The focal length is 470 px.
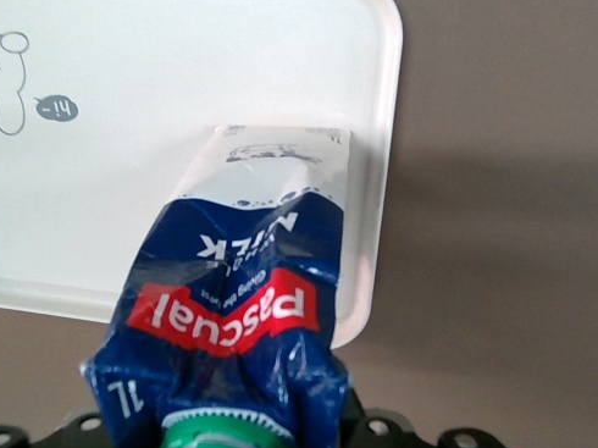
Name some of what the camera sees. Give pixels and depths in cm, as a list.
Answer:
- tray (129, 211): 30.4 cm
- carton (239, 285): 13.1 cm

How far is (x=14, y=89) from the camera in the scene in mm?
286

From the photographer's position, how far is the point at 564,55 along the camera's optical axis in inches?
9.53

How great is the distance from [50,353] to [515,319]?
32.9cm

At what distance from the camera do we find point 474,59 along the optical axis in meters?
0.248

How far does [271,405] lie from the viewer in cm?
10.6

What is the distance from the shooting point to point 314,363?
4.19 inches

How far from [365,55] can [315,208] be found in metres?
0.135

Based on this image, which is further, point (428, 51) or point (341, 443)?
point (428, 51)

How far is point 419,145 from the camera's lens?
266 mm

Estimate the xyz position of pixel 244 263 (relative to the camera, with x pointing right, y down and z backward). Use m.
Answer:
(-0.016, 0.011, -0.136)

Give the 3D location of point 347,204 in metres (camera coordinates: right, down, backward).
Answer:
(0.028, -0.011, -0.276)

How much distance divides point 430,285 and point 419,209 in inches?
1.93

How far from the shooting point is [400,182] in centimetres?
27.4

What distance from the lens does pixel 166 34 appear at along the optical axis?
0.864 feet

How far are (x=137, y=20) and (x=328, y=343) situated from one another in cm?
23.2

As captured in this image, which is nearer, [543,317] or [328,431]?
[328,431]

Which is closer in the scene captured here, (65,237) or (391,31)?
(391,31)
